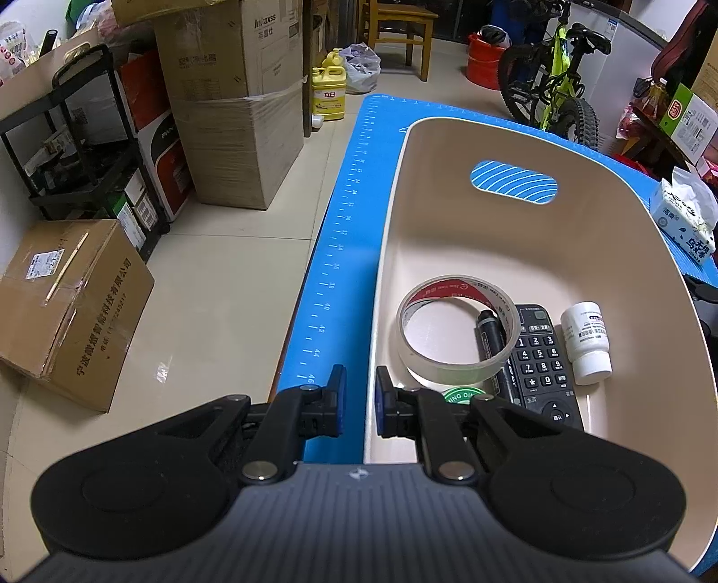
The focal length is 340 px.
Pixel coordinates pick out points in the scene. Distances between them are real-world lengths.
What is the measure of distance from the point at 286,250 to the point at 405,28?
6.191 feet

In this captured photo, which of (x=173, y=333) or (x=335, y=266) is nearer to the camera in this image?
(x=335, y=266)

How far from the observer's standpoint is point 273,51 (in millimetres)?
654

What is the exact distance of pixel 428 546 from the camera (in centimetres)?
4.0

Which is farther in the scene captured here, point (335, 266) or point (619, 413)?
point (335, 266)

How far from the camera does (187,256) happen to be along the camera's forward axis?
84.2 centimetres

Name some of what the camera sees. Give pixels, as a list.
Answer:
- bin [382,278]

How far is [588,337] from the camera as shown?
8.39 inches

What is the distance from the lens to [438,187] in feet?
0.83

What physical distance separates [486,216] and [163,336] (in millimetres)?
750

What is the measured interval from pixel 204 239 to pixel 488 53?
1889mm

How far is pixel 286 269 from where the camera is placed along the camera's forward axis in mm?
837

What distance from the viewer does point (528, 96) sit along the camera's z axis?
82.5 cm

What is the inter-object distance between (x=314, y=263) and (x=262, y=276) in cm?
57.3

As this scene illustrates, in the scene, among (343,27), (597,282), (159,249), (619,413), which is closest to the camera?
(619,413)

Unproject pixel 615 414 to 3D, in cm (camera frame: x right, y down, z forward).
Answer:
(19.6, 9.4, 18.9)

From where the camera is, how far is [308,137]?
119.1cm

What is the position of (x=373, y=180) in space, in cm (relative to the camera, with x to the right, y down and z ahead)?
(1.3, -12.2, 35.0)
